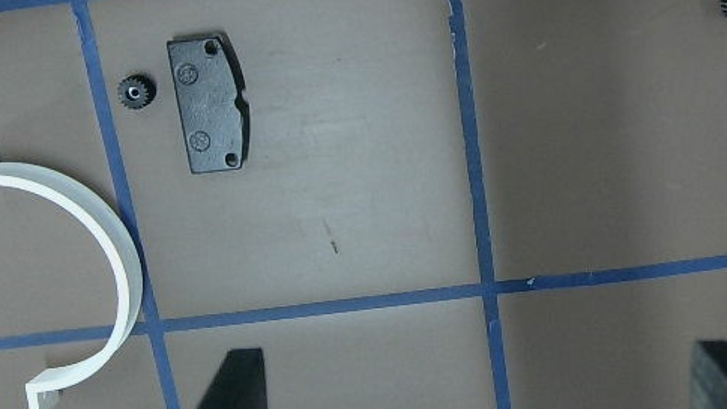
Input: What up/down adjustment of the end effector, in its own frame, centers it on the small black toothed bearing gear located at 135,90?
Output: 1.4 inches up
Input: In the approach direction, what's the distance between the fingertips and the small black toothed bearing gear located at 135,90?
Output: 11.9 inches
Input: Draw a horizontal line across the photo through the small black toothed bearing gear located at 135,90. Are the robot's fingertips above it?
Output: no
